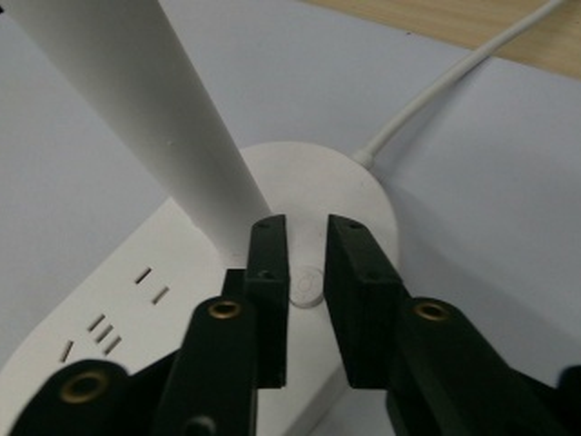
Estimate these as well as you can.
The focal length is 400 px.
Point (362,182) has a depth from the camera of 146 mm.
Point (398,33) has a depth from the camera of 223 mm.
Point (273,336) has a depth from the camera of 72 mm.
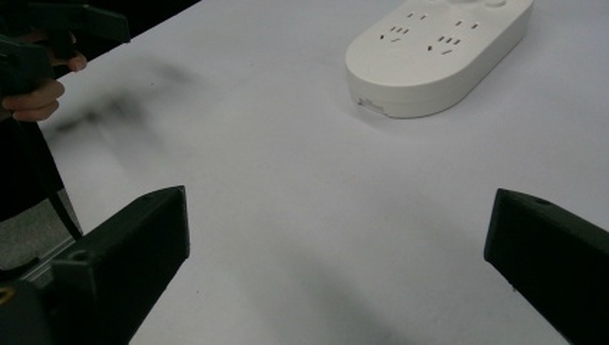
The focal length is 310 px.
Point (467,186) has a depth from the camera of 186 mm.
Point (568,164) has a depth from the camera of 177 mm.
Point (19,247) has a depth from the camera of 1281 mm.
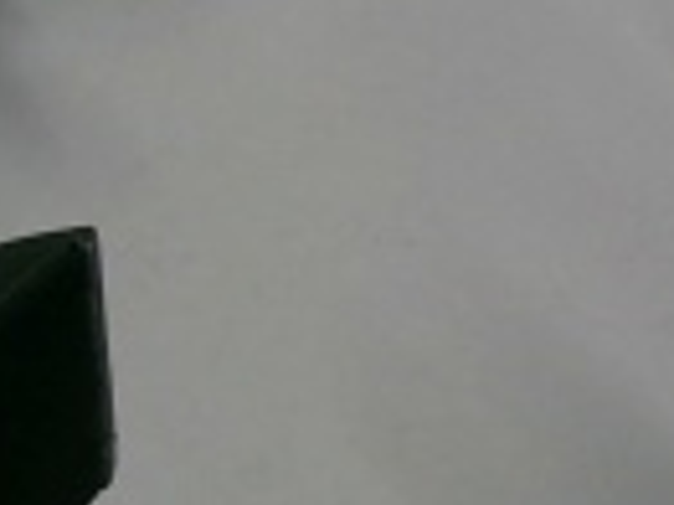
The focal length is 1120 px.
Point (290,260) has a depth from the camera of 266 mm.
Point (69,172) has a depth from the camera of 311 mm.
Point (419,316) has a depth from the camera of 244 mm.
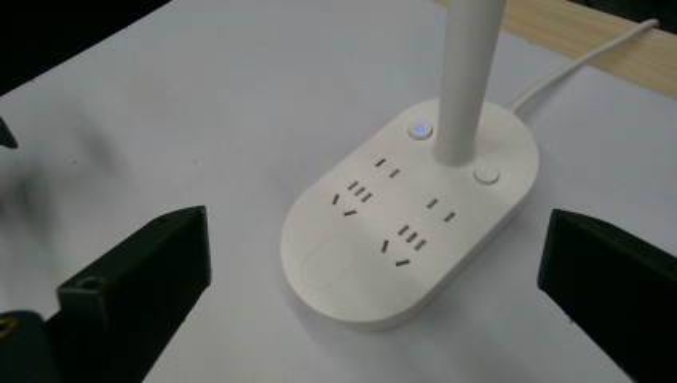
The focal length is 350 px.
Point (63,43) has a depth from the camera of 503 mm.
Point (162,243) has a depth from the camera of 72 mm.
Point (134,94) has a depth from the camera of 368 mm.
